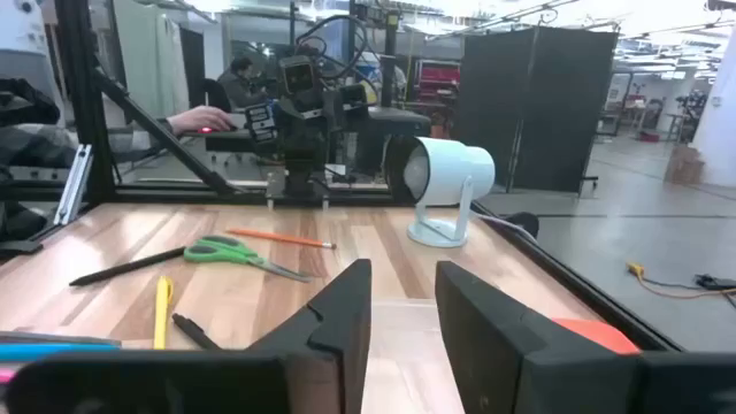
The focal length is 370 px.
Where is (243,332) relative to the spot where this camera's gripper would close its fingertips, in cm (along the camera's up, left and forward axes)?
(-10.6, 13.8, 26.6)

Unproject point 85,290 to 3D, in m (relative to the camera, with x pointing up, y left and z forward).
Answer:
(-0.092, 0.323, 0.421)

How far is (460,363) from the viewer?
0.085 metres

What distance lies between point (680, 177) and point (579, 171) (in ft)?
5.879

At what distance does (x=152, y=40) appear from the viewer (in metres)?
4.208

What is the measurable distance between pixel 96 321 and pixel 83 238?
0.778ft

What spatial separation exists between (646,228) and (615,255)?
2.952 feet

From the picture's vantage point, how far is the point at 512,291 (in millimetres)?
494

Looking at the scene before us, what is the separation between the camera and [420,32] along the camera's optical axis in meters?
4.641

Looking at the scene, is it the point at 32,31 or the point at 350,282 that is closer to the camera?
the point at 350,282

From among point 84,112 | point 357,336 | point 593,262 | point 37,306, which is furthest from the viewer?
point 593,262

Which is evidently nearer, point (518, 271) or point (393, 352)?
point (393, 352)

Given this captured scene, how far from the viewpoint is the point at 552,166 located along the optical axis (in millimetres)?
4145

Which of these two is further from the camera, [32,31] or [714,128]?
[714,128]

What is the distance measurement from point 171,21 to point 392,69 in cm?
409.3

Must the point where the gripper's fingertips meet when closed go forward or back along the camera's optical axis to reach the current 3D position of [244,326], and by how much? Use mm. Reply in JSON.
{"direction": "forward", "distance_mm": 276}

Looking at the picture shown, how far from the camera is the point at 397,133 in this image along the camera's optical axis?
1260 mm

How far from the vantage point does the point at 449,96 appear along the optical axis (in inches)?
189.03

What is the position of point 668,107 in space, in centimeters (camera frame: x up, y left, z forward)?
(136.7, -400.3, 494.6)

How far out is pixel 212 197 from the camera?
72.5 cm

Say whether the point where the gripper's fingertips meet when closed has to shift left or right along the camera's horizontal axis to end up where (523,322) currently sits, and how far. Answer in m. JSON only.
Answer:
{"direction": "right", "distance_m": 0.018}

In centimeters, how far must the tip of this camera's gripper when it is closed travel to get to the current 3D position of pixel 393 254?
46.8

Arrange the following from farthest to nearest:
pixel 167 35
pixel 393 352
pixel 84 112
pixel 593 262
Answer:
pixel 167 35 > pixel 593 262 > pixel 84 112 > pixel 393 352

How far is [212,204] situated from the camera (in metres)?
0.726

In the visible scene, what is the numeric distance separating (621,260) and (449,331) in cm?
325.4

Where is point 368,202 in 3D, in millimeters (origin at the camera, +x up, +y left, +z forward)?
(14, 1, 778)

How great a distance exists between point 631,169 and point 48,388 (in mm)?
6389
